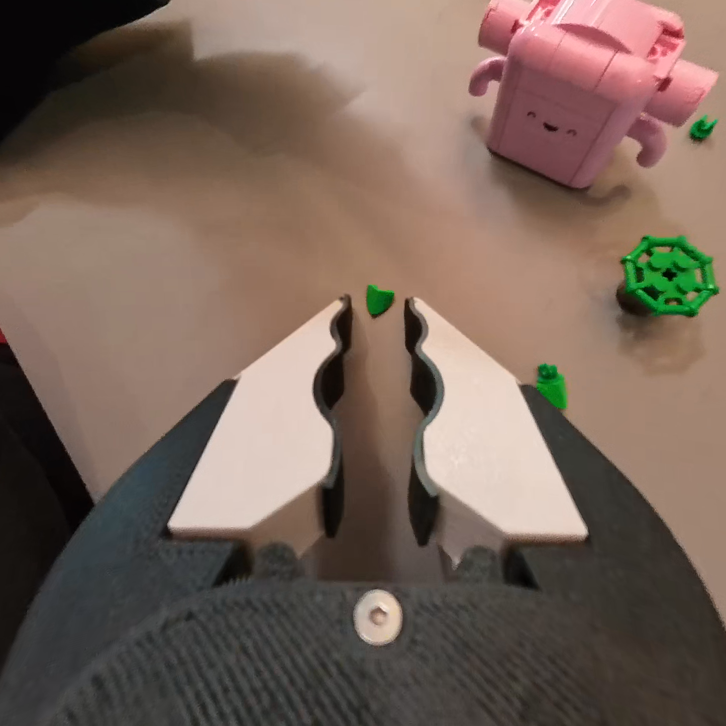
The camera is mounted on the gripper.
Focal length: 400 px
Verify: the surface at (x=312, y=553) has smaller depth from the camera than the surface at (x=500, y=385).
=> no
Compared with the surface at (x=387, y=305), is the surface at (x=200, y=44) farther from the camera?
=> yes
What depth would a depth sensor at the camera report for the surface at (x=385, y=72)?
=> 179 millimeters
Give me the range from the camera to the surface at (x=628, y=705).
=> 44 millimeters
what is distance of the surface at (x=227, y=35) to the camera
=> 194 millimeters
